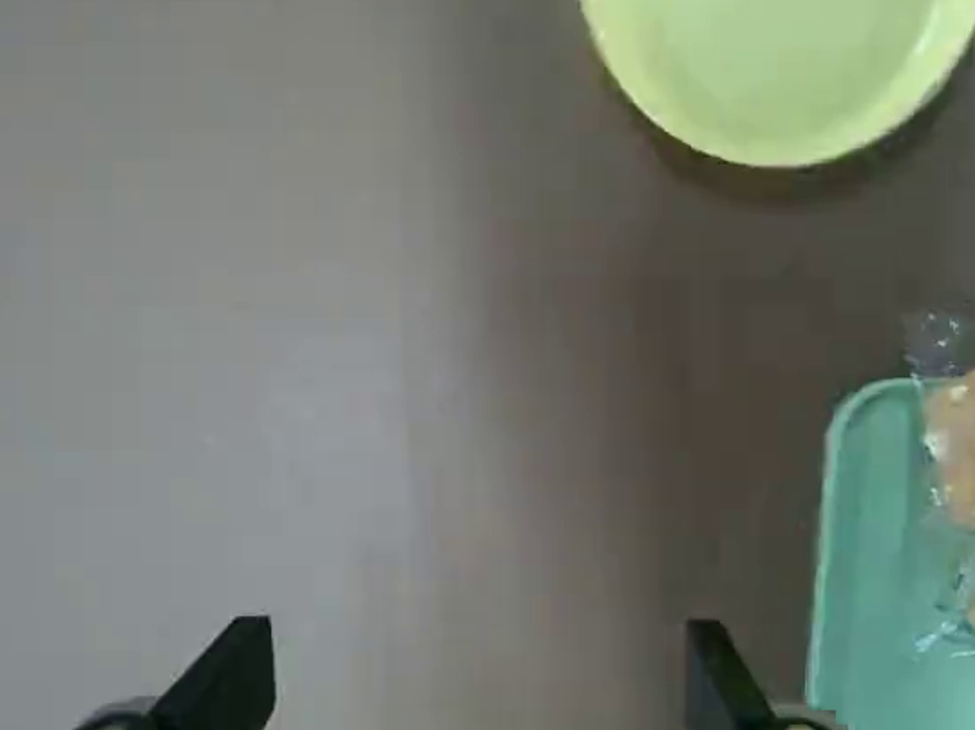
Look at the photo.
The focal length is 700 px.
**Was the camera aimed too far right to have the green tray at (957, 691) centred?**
no

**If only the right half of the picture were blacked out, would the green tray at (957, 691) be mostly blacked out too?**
yes

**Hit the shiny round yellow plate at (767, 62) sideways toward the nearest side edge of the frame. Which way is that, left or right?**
right

